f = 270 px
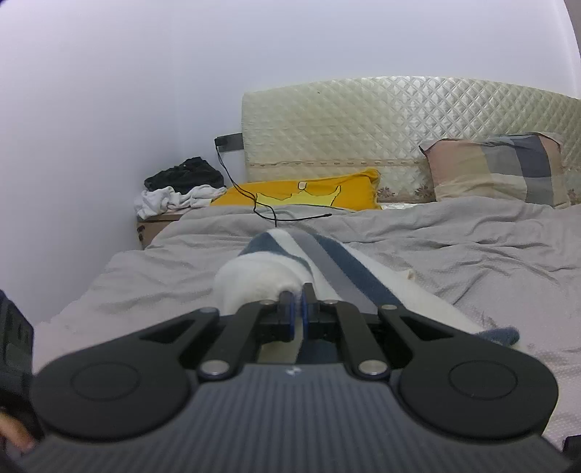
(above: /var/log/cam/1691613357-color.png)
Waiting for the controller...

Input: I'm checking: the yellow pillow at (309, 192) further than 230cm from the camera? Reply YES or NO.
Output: NO
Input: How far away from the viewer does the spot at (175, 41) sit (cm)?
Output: 125.0cm
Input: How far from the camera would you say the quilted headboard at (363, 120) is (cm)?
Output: 107.4cm
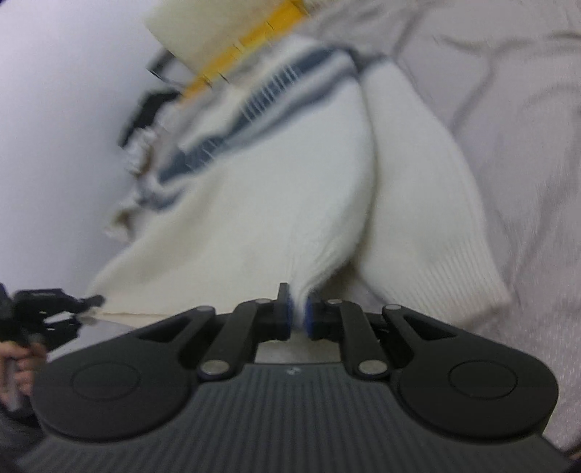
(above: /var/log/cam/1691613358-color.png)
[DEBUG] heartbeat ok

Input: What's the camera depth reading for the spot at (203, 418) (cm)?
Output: 4.0cm
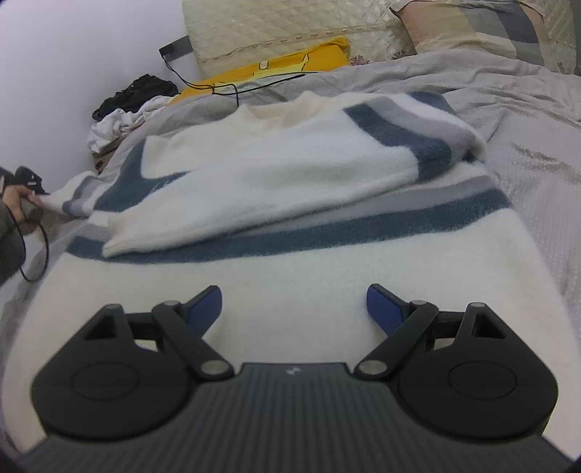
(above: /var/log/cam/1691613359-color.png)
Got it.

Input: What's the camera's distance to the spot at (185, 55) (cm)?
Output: 100.9cm
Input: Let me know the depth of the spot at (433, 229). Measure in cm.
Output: 17.6cm
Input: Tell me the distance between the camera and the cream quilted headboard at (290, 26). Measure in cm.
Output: 81.0cm
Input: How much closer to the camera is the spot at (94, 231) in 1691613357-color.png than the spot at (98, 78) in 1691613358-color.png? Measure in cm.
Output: 18.4cm
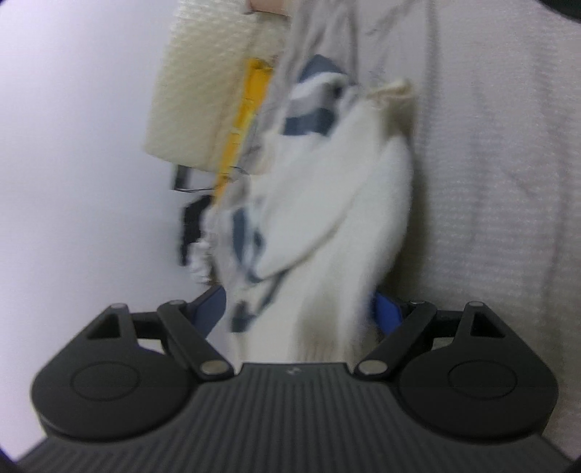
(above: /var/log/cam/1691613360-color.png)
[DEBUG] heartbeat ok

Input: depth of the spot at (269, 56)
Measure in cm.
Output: 97.3cm
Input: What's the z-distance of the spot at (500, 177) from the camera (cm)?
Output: 13.1cm
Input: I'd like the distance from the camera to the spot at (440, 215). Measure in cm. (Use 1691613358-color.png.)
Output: 17.2cm
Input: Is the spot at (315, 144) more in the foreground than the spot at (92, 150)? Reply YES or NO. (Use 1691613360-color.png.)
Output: YES
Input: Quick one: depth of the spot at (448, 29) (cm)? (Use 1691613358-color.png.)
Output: 28.6cm
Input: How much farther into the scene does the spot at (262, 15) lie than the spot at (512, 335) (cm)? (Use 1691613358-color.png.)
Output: 75.2cm
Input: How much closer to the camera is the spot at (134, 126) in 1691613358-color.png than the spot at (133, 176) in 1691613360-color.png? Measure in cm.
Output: 19.9cm
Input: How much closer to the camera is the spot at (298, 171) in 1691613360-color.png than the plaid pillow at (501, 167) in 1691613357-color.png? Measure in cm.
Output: 41.9cm
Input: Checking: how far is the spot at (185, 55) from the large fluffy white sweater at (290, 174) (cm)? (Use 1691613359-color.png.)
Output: 119.9cm
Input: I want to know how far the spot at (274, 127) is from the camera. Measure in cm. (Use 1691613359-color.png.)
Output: 42.1cm
